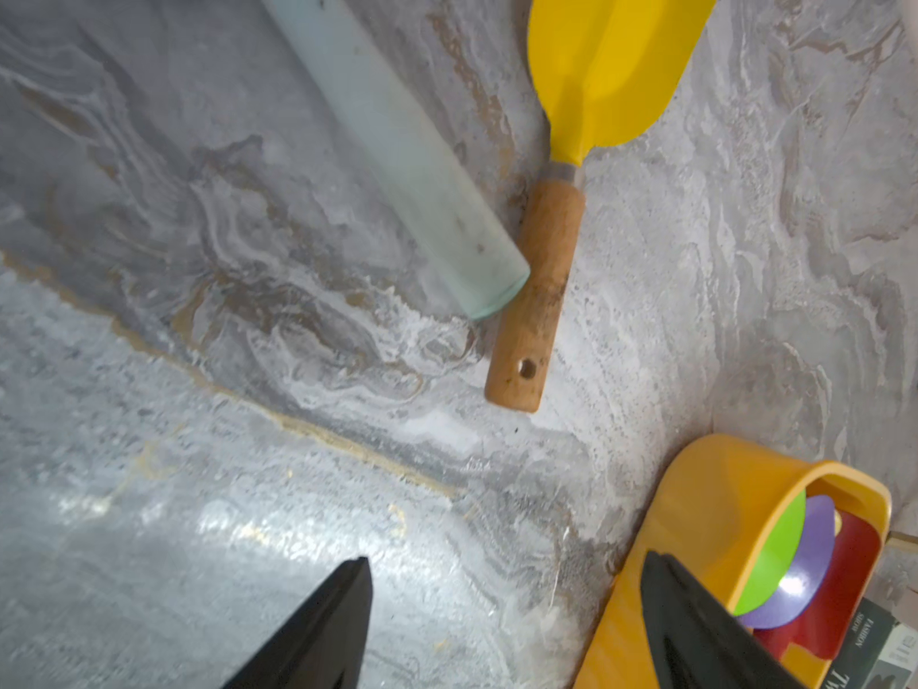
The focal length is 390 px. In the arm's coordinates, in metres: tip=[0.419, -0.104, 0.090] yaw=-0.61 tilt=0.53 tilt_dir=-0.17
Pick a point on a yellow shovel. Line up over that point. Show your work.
Yellow shovel: pixel (610, 51)
Where the gripper would land: (423, 443)
Error right in the picture ≈ 0.078 m
Error up in the picture ≈ 0.140 m
Picture right, in the arm's axes = (cos(yaw), sin(yaw)) = (cos(-0.61), sin(-0.61)) = (0.820, -0.573)
Picture up, in the arm's axes = (-sin(yaw), cos(yaw)) = (0.573, 0.820)
Move = error right × picture right + error up × picture up = 0.078 × (0.820, -0.573) + 0.140 × (0.573, 0.820) = (0.144, 0.070) m
Goal = tip + move = (0.419, -0.104) + (0.144, 0.070) = (0.563, -0.034) m
Distance to move = √(0.144² + 0.070²) = 0.160 m
Lined up before moving (within 0.02 m)? 0.160 ≥ 0.02, so no
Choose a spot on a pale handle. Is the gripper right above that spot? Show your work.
Pale handle: pixel (557, 202)
Where the gripper would land: (423, 443)
Error right in the picture ≈ 0.048 m
Error up in the picture ≈ 0.087 m
Picture right, in the arm's axes = (cos(yaw), sin(yaw)) = (cos(-0.61), sin(-0.61)) = (0.820, -0.573)
Picture up, in the arm's axes = (-sin(yaw), cos(yaw)) = (0.573, 0.820)
Move = error right × picture right + error up × picture up = 0.048 × (0.820, -0.573) + 0.087 × (0.573, 0.820) = (0.089, 0.044) m
Goal = tip + move = (0.419, -0.104) + (0.089, 0.044) = (0.508, -0.060) m
Distance to move = √(0.089² + 0.044²) = 0.099 m
Lined up (within 0.02 m)? 0.099 ≥ 0.02, so no
